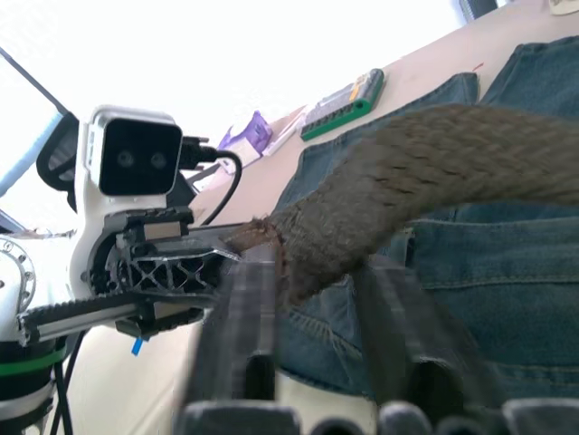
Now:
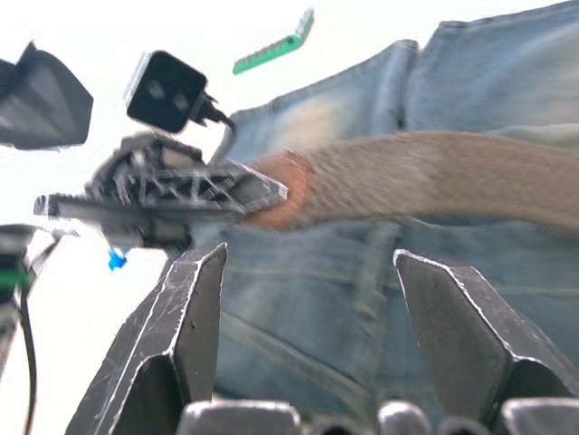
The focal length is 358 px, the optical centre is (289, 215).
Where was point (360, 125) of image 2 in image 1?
hidden
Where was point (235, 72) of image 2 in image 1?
[306, 137]
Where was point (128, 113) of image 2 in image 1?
moved
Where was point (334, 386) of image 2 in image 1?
out of view
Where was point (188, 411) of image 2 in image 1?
on the gripper
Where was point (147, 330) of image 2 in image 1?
on the gripper
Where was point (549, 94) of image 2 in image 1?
out of view
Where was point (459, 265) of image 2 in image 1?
on the gripper
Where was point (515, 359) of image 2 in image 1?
on the gripper
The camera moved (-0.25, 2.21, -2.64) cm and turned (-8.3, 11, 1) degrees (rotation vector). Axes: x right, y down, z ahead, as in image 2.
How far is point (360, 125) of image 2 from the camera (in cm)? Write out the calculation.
Same point in image 1: hidden, so can't triangulate
Depth by eye ≈ 34.3 cm
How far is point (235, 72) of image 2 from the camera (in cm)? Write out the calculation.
Same point in image 1: (306, 137)
Lens distortion: small
Corrected for the turn = (306, 137) rotated by (8.3, -11, -1) degrees = (234, 80)
Shift in y = 80 - 72 = 8 px, too small to triangulate
Depth by eye ≈ 62.2 cm
